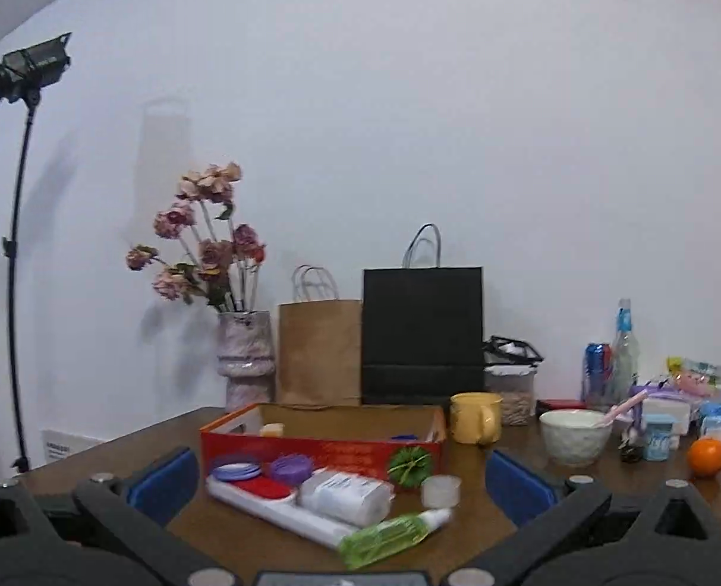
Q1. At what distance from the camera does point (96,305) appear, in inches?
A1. 47.9 inches.

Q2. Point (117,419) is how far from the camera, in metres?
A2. 1.186 metres.

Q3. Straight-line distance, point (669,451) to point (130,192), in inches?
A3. 59.0 inches.

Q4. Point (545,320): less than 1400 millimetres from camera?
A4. Yes.

